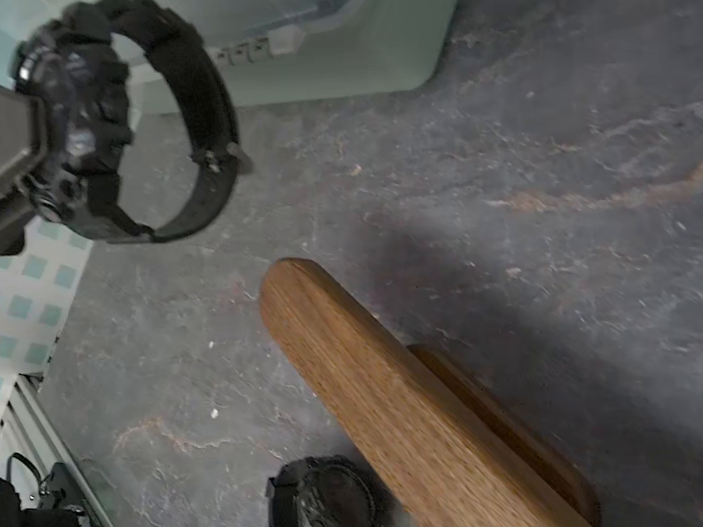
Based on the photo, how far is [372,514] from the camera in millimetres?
323

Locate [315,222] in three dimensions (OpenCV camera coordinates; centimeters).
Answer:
(-3.3, -3.1, 43.7)

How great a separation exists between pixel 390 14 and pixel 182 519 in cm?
39.2

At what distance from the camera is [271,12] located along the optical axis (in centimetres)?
33.3

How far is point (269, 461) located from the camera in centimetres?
39.4

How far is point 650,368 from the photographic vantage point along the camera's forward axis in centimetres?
29.4

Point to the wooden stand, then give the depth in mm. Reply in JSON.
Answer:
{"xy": [483, 472], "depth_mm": 229}

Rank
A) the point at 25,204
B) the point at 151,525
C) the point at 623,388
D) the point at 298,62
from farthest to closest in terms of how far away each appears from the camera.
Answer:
the point at 151,525 → the point at 298,62 → the point at 623,388 → the point at 25,204

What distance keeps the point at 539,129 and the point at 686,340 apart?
135 millimetres

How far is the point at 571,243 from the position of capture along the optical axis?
0.329m

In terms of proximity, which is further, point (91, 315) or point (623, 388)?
point (91, 315)

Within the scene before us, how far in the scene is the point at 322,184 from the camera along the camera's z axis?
446 millimetres

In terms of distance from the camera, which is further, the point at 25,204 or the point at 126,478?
the point at 126,478

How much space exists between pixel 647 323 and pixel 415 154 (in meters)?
0.172

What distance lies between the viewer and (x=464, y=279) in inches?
14.03

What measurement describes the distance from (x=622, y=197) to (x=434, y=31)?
0.511ft

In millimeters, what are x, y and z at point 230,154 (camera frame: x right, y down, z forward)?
(-43, -36, 182)

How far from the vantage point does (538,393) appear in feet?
1.031
